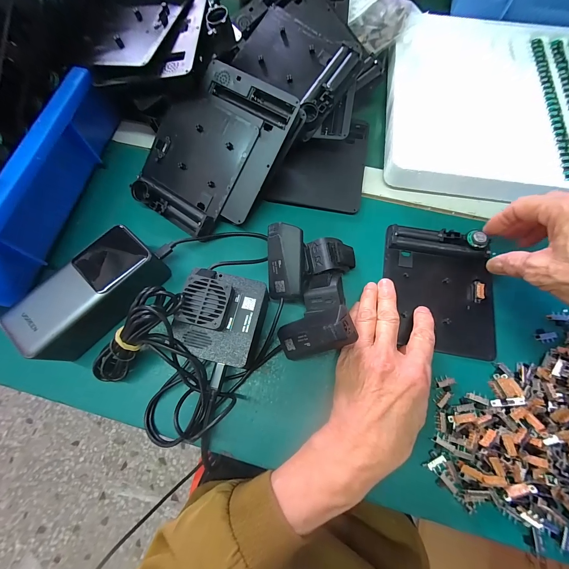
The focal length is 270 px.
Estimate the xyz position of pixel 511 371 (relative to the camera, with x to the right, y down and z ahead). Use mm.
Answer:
(211, 81, 248)

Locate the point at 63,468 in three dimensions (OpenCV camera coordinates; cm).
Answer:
(-74.8, 62.4, 90.4)

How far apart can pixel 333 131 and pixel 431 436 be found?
1.072 feet

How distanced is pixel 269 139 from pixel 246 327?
0.617 feet

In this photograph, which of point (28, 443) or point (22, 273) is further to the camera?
point (28, 443)

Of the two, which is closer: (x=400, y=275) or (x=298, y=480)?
(x=298, y=480)

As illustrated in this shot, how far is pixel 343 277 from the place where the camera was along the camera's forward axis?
0.282 m

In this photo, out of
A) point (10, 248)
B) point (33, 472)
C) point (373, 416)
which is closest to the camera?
point (373, 416)

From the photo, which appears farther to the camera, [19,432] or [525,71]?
[19,432]

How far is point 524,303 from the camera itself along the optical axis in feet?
0.898

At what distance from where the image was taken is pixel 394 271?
0.929ft

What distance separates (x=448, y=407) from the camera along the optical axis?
0.789ft

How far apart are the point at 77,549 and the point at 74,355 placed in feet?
3.487

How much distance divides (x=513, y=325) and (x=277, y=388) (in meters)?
0.242

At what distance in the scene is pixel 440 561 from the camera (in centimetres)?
85.7

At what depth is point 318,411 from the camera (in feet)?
0.797

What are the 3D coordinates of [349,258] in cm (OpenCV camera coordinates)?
(6.6, -2.7, 27.3)

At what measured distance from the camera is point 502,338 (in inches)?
10.29

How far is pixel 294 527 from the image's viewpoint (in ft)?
0.617

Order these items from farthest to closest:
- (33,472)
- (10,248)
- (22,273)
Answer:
(33,472) → (22,273) → (10,248)

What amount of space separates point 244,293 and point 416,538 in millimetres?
375

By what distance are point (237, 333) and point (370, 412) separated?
119mm

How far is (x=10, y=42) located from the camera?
0.237 m
